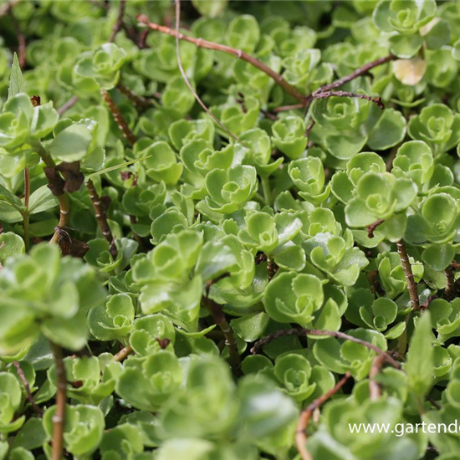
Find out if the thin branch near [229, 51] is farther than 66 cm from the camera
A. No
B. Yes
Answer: A
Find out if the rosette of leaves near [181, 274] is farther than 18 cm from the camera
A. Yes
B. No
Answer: A
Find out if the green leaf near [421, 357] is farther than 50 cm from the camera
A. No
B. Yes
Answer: A
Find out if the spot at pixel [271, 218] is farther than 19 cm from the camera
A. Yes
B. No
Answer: A
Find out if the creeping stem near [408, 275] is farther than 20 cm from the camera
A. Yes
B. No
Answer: A
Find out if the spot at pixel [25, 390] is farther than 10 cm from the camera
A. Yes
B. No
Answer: A
